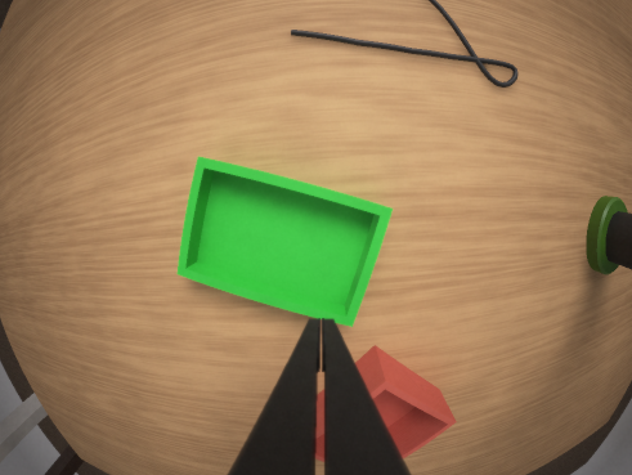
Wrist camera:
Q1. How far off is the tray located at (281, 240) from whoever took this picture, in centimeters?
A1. 18.9 cm.

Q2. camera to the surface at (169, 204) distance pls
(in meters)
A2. 0.190 m.

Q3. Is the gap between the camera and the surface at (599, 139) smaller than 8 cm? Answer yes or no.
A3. No.

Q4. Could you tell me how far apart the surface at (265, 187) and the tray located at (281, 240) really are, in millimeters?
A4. 39 mm.

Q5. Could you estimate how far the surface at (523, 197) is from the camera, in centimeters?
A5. 17.9 cm.

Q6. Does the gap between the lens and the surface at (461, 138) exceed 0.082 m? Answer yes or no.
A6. Yes.

